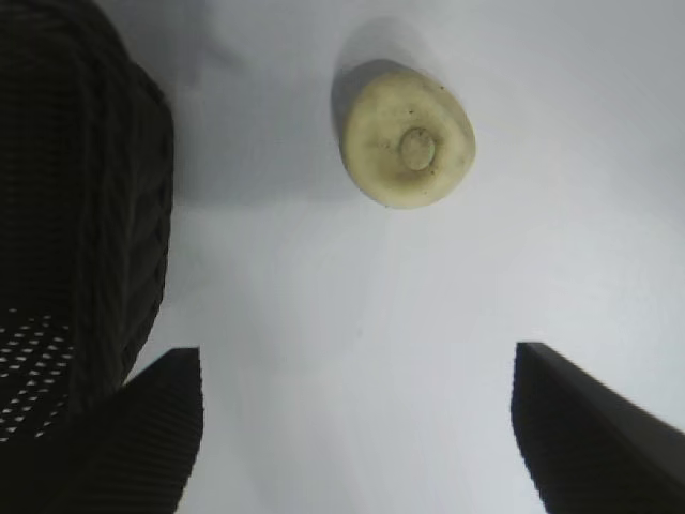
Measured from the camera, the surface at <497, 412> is 0.26 meters away.
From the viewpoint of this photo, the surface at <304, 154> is 0.25 meters away.
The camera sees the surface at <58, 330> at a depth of 0.26 meters.
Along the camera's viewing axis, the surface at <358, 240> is 0.25 meters out.
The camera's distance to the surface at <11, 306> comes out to 0.26 meters.
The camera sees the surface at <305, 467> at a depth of 0.27 meters.
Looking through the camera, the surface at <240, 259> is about 0.26 meters away.
